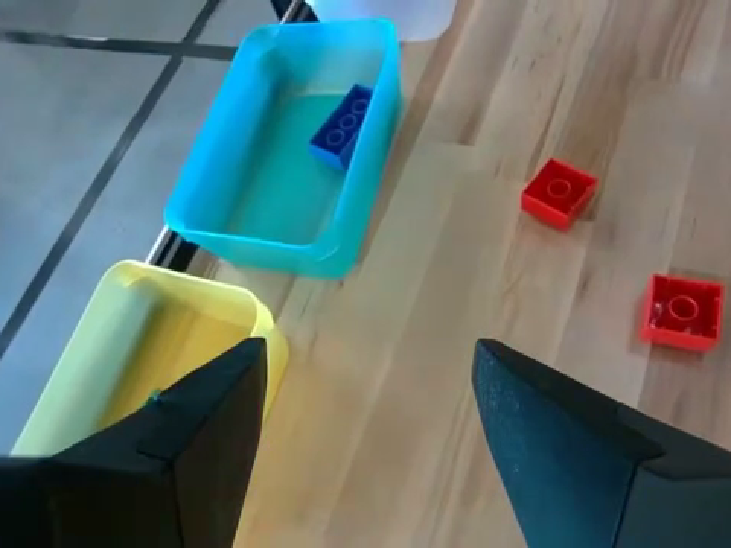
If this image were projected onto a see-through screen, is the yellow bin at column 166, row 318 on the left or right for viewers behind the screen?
right
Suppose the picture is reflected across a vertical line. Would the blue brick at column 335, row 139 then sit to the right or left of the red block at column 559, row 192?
right
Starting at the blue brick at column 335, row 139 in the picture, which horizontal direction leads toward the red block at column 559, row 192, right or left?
right
